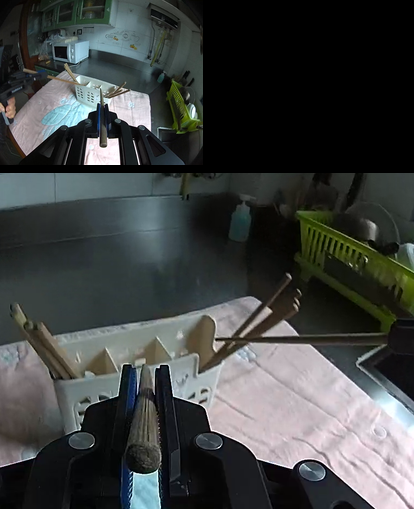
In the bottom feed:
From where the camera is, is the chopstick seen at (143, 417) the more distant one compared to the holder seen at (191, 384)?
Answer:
no
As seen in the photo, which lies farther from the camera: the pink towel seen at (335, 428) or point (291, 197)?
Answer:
Point (291, 197) lies farther out.
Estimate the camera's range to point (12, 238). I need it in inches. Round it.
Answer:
It's 33 in away.
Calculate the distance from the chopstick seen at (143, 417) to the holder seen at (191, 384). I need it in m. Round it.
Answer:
Roughly 0.28 m in a straight line.
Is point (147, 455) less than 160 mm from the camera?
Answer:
yes
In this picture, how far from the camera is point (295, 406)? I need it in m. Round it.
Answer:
Somewhere near 0.50 m.
